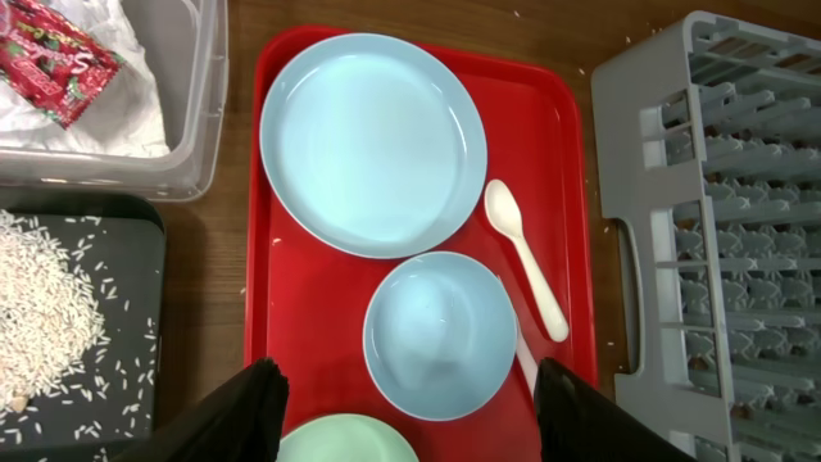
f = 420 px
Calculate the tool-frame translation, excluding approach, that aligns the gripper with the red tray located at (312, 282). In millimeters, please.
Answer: Left: 76 mm, then down: 104 mm
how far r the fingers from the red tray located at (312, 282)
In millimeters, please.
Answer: 237 mm
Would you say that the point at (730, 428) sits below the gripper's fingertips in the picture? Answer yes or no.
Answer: Yes
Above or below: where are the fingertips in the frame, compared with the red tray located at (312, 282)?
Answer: Below
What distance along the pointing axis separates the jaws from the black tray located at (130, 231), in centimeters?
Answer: 18.5 cm
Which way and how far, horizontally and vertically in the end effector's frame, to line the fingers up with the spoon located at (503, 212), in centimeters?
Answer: Right: 8.1 cm, then down: 7.5 cm
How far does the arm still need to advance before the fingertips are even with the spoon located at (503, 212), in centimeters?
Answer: 26.9 cm
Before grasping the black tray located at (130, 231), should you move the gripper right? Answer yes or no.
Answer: No
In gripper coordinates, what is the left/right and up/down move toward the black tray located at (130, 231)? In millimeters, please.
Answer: Left: 194 mm, then down: 53 mm
